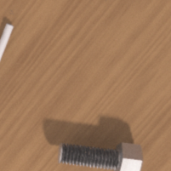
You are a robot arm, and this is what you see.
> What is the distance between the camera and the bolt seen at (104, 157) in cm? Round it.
21
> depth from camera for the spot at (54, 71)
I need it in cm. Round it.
21
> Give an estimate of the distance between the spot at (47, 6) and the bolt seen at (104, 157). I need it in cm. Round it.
7
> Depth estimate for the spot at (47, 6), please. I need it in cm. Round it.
20
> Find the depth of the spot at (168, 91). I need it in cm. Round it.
21
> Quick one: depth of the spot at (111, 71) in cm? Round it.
21
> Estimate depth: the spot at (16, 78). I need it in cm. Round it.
20
